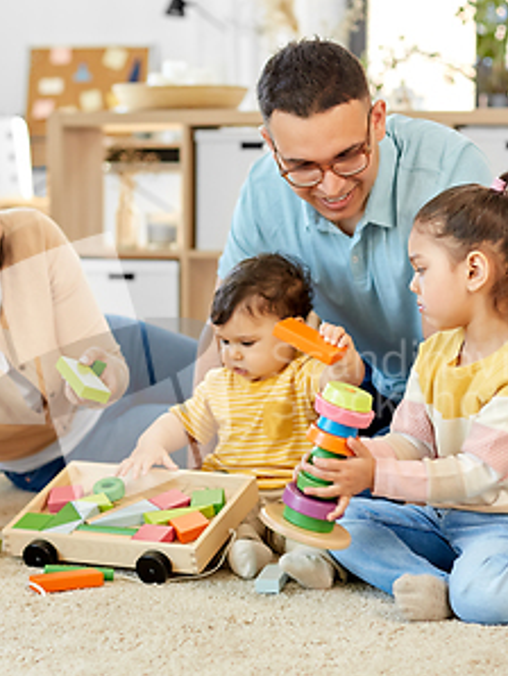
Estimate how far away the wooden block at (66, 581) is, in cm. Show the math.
Edges: (29, 585), (103, 576)
Real size ≈ 9.0 cm
Size in the image = sqrt((103 - 29)^2 + (585 - 576)^2) = 75 px
Focal length ≈ 1070 px
Depth = focal length * real size / size in the image = 1070 * 9.0 / 75 = 128.4 cm
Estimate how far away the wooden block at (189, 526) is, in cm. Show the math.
Edges: (175, 536), (209, 520)
Real size ≈ 4.6 cm
Size in the image = sqrt((209 - 175)^2 + (536 - 520)^2) = 38 px
Depth = focal length * real size / size in the image = 1070 * 4.6 / 38 = 129.5 cm
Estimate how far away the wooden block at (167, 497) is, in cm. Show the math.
Edges: (151, 503), (188, 495)
Real size ≈ 4.9 cm
Size in the image = sqrt((188 - 151)^2 + (503 - 495)^2) = 38 px
Depth = focal length * real size / size in the image = 1070 * 4.9 / 38 = 138.0 cm
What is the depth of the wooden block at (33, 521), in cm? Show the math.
Edges: (12, 526), (54, 514)
Real size ≈ 5.6 cm
Size in the image = sqrt((54 - 12)^2 + (526 - 514)^2) = 44 px
Depth = focal length * real size / size in the image = 1070 * 5.6 / 44 = 136.2 cm
